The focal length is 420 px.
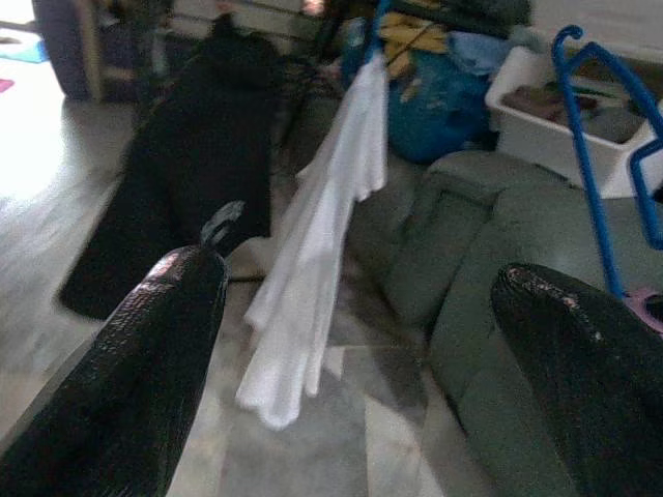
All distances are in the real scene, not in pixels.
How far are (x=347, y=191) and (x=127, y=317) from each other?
0.691 metres

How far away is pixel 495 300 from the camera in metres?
0.099

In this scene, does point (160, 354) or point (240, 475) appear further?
point (240, 475)

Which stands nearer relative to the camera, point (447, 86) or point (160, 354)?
point (160, 354)

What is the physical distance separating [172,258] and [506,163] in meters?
1.049

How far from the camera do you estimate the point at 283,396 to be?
79.3 cm

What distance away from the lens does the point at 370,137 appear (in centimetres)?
76.7

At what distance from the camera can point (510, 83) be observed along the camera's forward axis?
1021 millimetres

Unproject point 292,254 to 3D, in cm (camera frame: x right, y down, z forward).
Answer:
(-8.0, 1.4, 74.9)

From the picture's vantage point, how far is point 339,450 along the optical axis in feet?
2.978

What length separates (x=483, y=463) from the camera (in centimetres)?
97.8

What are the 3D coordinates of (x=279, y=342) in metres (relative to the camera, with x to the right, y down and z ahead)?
(-0.108, 0.177, 0.777)

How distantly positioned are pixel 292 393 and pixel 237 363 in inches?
10.19

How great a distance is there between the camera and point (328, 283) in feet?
2.548

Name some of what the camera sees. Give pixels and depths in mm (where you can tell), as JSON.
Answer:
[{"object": "grey-green sofa", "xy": [486, 243], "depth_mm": 940}, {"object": "white tub", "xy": [551, 143]}]

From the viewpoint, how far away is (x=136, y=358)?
0.203 feet

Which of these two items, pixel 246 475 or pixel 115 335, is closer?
pixel 115 335

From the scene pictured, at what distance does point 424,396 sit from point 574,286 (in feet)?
3.569
